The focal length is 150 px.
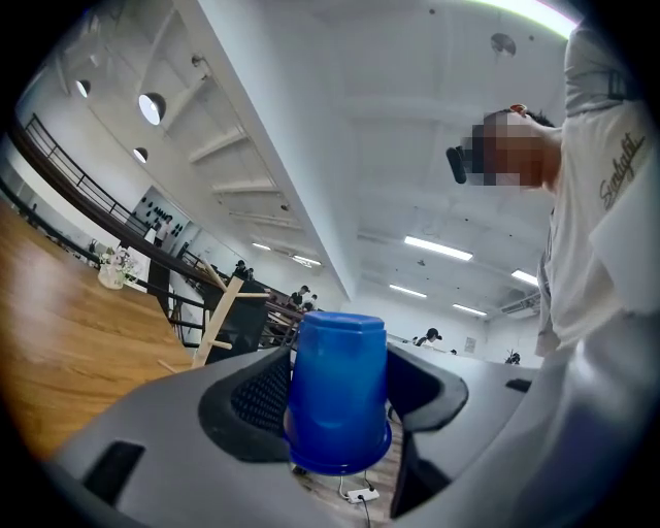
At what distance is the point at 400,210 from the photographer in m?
3.148

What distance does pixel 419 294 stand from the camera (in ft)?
15.401

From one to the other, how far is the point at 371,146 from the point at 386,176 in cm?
62.6

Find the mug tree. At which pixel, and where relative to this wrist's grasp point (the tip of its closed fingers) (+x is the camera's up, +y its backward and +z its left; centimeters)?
(220, 309), offset (-2.1, -11.7, 19.7)

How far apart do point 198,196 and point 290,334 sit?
6.439m

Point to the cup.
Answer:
(338, 387)

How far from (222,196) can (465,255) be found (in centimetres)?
790.2

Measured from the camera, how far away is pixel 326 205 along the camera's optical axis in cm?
230.2

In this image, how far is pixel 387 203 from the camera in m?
3.138

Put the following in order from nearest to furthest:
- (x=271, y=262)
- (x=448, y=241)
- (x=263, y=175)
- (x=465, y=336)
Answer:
(x=448, y=241) < (x=263, y=175) < (x=465, y=336) < (x=271, y=262)

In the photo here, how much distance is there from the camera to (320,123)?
151.8 cm

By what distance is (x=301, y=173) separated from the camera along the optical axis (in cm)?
159.1

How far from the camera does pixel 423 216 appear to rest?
2.987 meters

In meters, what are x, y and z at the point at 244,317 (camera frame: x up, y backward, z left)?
(-0.366, -1.001, 0.620)

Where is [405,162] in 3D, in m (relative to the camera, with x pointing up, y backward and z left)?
(1.767, -2.216, -1.261)

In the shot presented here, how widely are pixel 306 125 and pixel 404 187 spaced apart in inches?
82.85

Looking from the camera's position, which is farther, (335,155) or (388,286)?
(388,286)

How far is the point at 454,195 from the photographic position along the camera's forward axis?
1.600m

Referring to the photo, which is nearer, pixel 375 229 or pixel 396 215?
pixel 396 215
